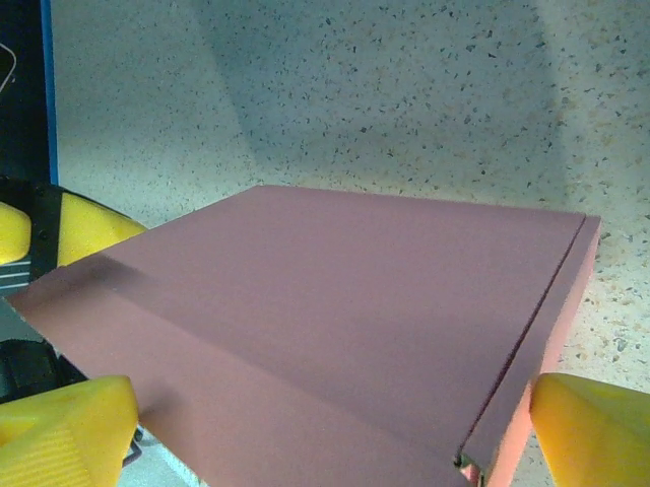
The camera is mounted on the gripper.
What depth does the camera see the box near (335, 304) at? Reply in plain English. 13.9 centimeters from the camera.
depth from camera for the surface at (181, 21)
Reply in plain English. Close to 35.0 centimeters.
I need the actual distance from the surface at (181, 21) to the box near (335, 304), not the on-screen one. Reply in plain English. 33.3 centimeters
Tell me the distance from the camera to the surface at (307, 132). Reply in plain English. I'd say 26.6 centimeters.
